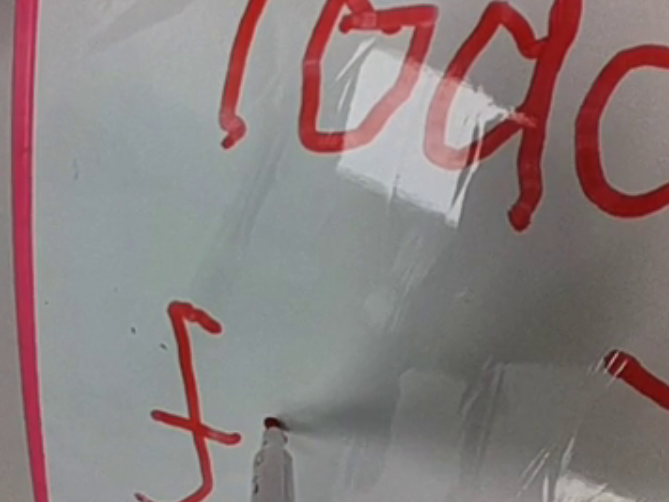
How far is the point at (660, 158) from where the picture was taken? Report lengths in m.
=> I'd say 0.091 m.
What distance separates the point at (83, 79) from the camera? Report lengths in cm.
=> I'd say 12.3 cm.
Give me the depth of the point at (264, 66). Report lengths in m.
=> 0.109 m.
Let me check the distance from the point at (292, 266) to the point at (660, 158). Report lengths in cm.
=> I get 6.9 cm.
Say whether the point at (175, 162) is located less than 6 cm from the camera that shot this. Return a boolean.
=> False
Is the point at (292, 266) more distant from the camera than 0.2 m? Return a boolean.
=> False
